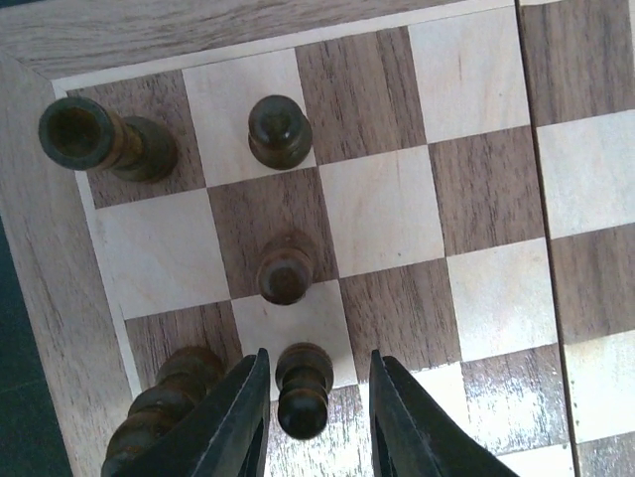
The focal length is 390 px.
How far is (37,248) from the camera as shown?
0.338 ft

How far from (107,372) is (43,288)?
28mm

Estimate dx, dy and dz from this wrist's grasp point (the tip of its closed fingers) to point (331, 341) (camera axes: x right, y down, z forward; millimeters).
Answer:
(3, -6, 12)

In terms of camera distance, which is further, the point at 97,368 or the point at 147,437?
the point at 97,368

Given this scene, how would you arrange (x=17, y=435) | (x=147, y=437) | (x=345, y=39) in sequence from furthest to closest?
1. (x=17, y=435)
2. (x=345, y=39)
3. (x=147, y=437)

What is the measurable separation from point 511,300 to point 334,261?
0.051 metres

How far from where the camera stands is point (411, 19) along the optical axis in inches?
3.90

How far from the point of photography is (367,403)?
0.361ft

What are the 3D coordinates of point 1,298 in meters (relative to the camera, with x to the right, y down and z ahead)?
(-0.105, 0.019, 0.127)

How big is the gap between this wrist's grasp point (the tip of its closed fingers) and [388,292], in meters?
0.029

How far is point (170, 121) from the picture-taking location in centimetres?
10.0

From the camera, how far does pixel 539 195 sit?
10.5 centimetres

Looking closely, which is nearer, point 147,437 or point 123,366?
point 147,437

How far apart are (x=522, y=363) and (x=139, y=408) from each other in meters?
0.099

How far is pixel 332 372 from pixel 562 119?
0.300 feet

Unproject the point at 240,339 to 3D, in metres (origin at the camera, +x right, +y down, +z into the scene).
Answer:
(-0.021, 0.027, 0.107)

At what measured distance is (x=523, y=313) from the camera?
108 mm

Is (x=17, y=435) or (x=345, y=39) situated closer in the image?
(x=345, y=39)

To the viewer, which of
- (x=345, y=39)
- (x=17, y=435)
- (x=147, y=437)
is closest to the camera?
(x=147, y=437)

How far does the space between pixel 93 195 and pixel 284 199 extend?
50 mm

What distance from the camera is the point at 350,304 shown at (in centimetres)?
10.7

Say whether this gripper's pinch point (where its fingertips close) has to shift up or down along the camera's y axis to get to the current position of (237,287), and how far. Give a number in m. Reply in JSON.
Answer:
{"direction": "up", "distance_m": 0.021}

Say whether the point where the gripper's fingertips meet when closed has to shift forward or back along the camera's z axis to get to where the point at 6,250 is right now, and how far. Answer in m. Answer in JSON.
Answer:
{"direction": "forward", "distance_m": 0.030}

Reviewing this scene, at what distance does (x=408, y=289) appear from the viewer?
0.107 metres

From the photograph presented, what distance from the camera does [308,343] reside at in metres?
0.107

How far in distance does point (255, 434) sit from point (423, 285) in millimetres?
57

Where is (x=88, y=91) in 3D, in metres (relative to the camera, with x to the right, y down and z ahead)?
(-0.059, -0.038, 0.099)
